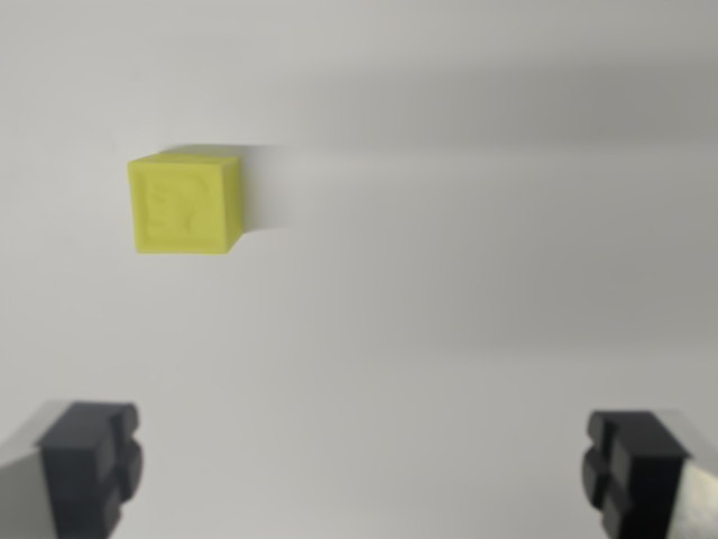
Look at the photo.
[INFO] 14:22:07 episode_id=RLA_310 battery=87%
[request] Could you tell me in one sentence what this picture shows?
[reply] A small yellow block sits on a plain, pale surface, with two dark gripper fingers reaching in from the bottom corners.
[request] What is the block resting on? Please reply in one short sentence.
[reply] The block is on a plain, light grey surface.
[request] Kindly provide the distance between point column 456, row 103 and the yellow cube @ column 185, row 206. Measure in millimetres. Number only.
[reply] 183
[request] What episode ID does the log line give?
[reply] RLA_310
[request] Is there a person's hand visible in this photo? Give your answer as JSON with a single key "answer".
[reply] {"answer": "no"}
